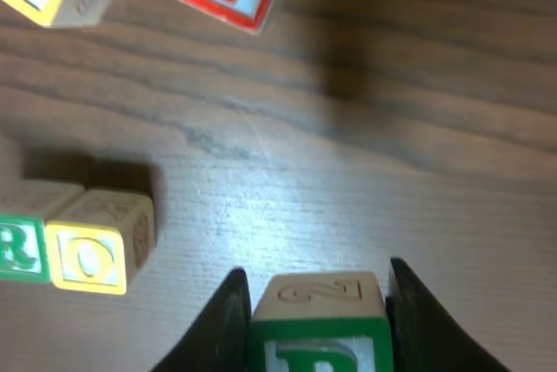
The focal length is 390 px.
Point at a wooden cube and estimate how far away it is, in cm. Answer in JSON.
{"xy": [5, 221], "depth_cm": 14.4}
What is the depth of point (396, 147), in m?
0.161
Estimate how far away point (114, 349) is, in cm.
20.3
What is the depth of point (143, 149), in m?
0.164
